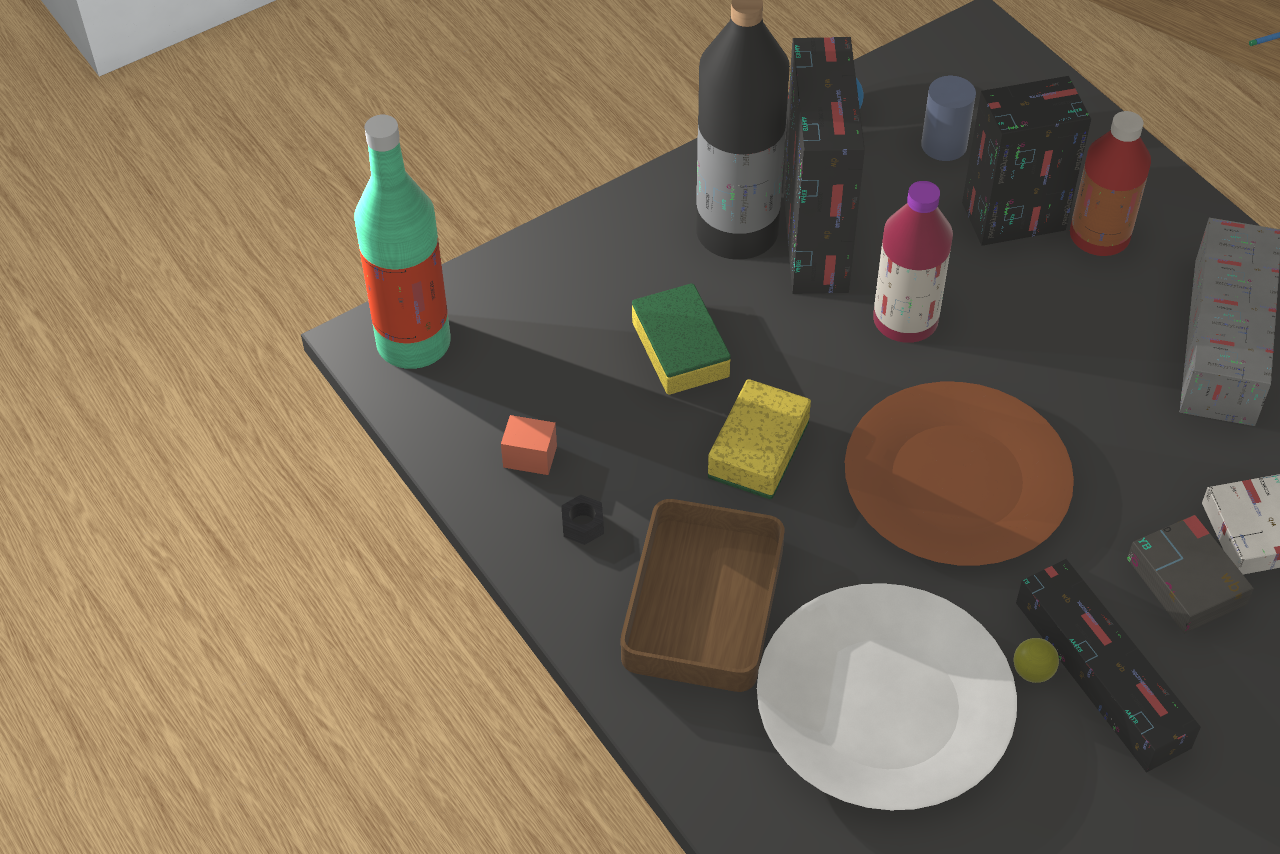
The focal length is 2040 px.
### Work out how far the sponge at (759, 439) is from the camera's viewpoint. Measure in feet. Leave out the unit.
6.4

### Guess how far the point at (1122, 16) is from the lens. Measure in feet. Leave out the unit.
11.2

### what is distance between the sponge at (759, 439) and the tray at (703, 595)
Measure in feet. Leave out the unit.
0.6

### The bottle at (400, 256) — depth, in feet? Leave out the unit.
6.3

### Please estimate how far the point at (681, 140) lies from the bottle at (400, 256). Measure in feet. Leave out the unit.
4.5

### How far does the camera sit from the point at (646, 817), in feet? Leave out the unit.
8.3

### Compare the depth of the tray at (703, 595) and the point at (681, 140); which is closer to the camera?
tray at (703, 595)

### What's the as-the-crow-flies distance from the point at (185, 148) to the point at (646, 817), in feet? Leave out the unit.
4.5

